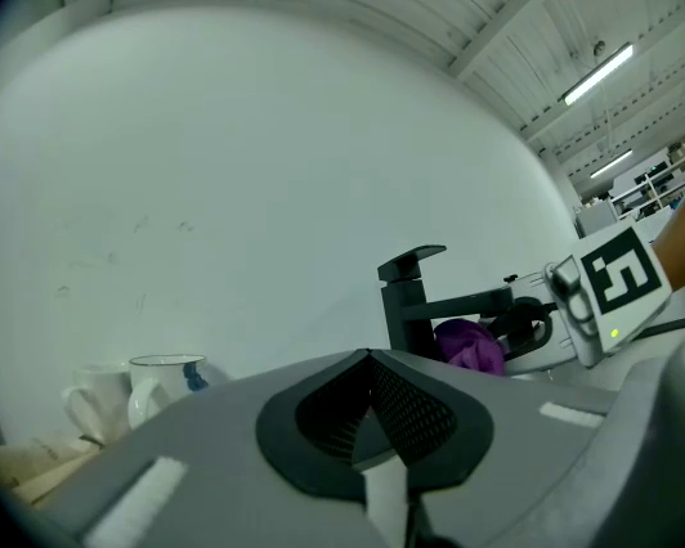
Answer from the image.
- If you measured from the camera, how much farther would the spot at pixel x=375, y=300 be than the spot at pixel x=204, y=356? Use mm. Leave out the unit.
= 87
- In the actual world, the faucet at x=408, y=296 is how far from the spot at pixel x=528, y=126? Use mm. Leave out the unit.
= 4856
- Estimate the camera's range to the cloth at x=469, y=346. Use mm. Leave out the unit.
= 162
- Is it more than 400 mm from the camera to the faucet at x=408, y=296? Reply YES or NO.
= NO
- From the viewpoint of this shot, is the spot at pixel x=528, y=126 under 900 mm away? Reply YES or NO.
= NO
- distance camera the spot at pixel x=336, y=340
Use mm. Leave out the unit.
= 257
